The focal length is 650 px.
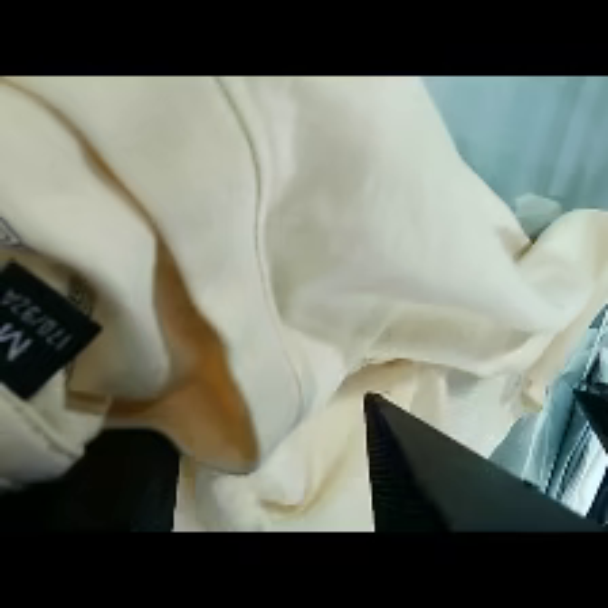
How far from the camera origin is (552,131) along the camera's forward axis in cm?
40.6

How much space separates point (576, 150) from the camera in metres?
0.455

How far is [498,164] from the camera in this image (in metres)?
0.354

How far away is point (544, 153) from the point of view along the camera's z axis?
405 millimetres

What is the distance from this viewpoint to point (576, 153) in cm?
45.7

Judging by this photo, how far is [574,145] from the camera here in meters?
0.446

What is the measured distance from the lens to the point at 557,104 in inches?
15.63

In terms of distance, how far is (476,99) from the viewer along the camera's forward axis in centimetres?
30.9
